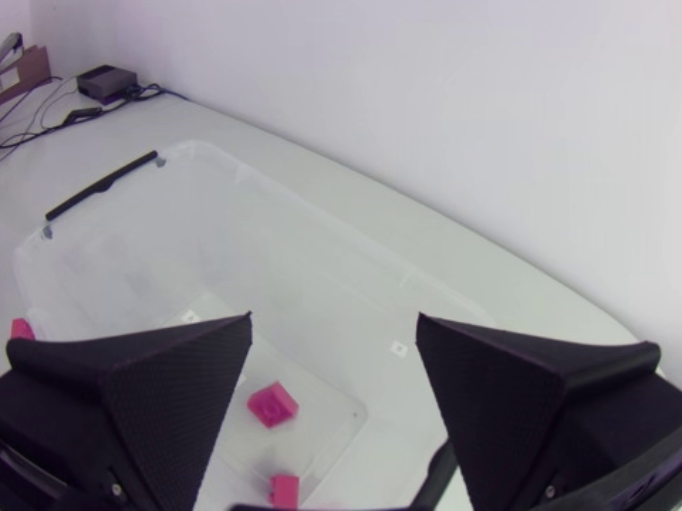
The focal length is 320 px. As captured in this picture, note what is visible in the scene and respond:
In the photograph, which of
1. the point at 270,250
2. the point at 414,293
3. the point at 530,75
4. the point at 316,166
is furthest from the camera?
the point at 316,166

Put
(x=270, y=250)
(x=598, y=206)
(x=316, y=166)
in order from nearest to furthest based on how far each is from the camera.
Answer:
(x=270, y=250)
(x=598, y=206)
(x=316, y=166)

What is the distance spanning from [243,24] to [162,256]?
1.480 feet

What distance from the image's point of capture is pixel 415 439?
0.920ft

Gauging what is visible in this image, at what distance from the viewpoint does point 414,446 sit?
0.276m

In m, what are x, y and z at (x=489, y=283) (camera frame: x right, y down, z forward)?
(0.218, 0.043, 0.441)

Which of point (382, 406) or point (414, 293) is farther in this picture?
point (382, 406)

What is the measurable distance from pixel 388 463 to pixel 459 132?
0.442m

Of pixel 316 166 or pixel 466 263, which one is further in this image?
pixel 316 166

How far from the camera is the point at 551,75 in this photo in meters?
0.313

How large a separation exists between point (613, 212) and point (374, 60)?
17.50 inches

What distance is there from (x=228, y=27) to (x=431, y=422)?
724mm

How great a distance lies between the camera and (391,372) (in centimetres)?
32.8

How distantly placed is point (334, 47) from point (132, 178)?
389mm

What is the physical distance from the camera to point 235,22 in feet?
1.568

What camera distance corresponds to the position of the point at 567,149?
361mm

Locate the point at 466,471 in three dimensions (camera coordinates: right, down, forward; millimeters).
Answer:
(35, 62, 71)

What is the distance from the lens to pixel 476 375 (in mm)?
71

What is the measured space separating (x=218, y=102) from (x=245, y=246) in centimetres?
52.8

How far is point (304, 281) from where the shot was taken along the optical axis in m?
0.247

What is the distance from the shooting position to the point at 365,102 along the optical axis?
0.481 metres

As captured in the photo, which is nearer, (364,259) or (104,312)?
(364,259)

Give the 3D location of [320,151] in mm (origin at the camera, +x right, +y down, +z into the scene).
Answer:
(-39, -196, 585)
